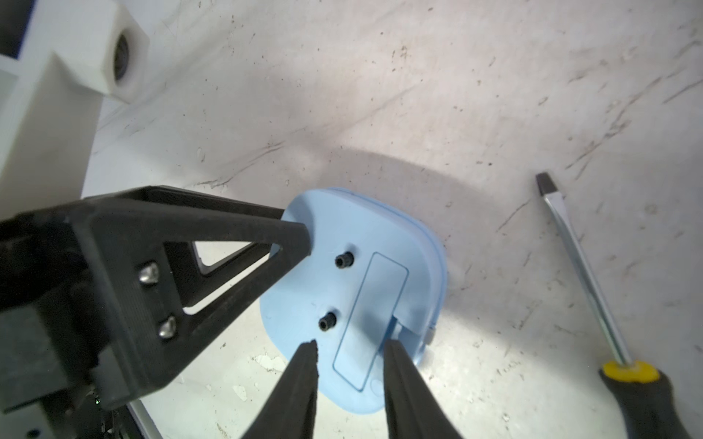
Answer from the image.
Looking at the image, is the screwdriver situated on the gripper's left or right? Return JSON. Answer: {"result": "right"}
